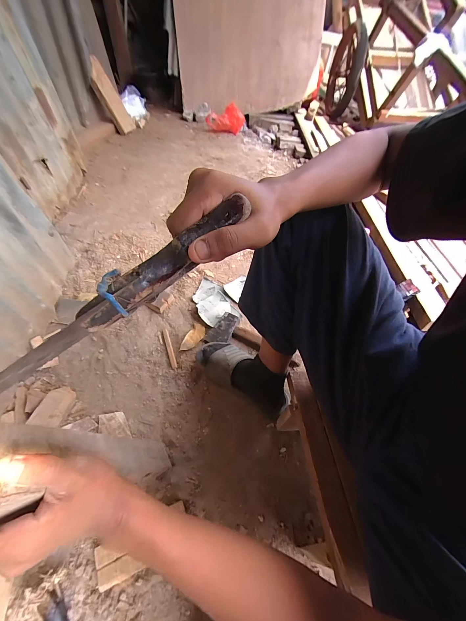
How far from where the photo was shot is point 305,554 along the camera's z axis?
45.0 centimetres

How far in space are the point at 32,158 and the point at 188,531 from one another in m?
1.291

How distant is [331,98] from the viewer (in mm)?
2024

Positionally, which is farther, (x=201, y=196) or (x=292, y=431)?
(x=292, y=431)

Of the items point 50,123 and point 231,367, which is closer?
point 231,367

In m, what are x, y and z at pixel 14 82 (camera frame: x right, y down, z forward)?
(-0.745, -0.776, 0.857)

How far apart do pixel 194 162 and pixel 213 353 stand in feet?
4.465

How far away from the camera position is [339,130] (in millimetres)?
1779

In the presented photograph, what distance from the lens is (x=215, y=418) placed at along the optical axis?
60.9cm

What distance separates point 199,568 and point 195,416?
1.345 ft

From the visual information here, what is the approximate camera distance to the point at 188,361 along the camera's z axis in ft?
2.314

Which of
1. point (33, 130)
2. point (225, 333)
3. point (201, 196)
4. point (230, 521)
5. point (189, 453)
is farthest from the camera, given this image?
point (33, 130)

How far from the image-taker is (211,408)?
62.2 cm

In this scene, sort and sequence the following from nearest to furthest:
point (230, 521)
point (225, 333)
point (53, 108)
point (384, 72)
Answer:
point (230, 521) → point (225, 333) → point (53, 108) → point (384, 72)

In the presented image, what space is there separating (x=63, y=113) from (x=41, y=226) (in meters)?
0.752

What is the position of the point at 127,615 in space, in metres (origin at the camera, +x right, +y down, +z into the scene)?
(-0.174, 0.503, 0.415)

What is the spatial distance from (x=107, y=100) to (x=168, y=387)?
187.6cm

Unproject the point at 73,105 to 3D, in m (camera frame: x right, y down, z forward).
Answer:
(-0.758, -0.972, 1.195)

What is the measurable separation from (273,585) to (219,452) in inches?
14.37

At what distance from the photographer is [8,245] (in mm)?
631

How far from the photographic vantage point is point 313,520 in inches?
18.89

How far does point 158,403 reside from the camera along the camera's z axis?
2.084 feet

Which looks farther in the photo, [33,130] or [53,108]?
[53,108]
